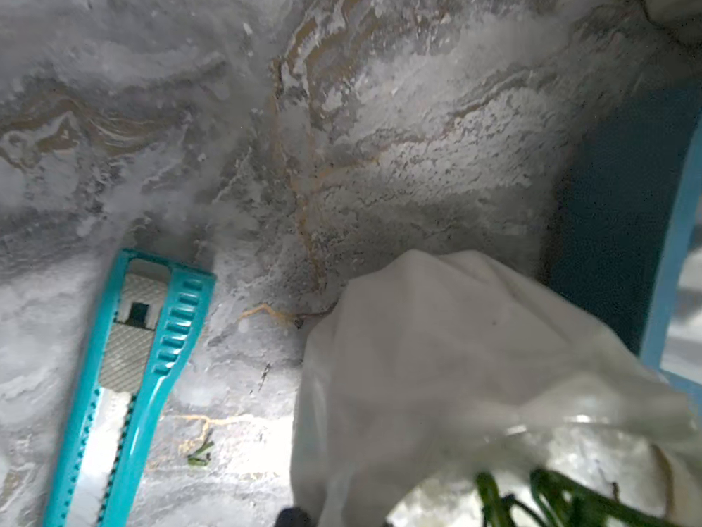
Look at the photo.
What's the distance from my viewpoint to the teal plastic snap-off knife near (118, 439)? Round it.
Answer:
6 inches, roughly.
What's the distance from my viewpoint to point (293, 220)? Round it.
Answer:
7 inches, roughly.
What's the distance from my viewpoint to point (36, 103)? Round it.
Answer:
6 inches, roughly.
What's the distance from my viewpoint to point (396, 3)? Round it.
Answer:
7 inches, roughly.
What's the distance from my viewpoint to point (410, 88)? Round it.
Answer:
7 inches, roughly.
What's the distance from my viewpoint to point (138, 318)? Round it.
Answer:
6 inches, roughly.
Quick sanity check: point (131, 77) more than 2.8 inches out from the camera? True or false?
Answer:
true
